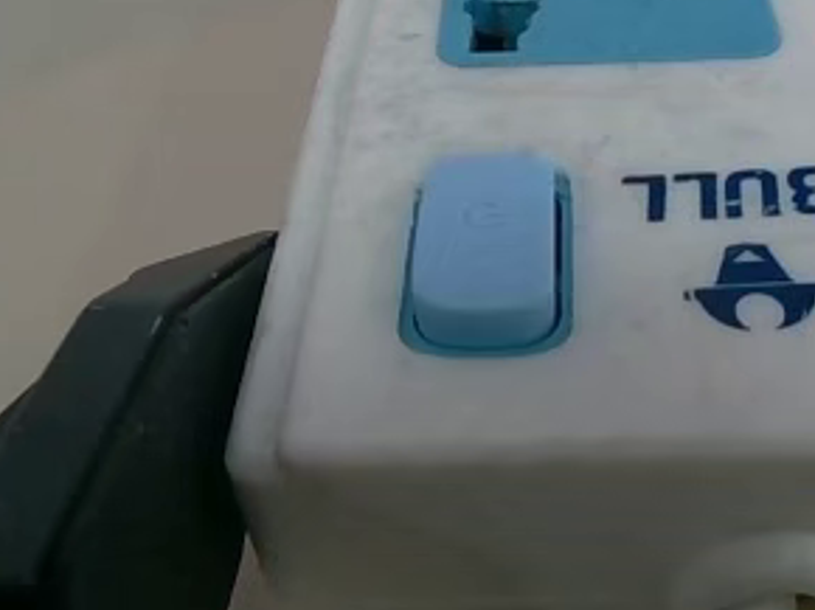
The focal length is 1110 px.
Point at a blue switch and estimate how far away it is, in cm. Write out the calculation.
Location: (487, 237)
Endpoints: (411, 254), (563, 254)
Span in pixels = 563 - 411 = 152 px
True span ≈ 1.1 cm
Depth = focal length · true span / span in pixels = 1110 · 1.1 / 152 = 8.0 cm
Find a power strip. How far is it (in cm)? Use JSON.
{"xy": [625, 355], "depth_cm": 7.7}
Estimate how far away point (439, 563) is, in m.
0.078
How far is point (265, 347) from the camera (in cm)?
7.8
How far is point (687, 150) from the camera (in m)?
0.091
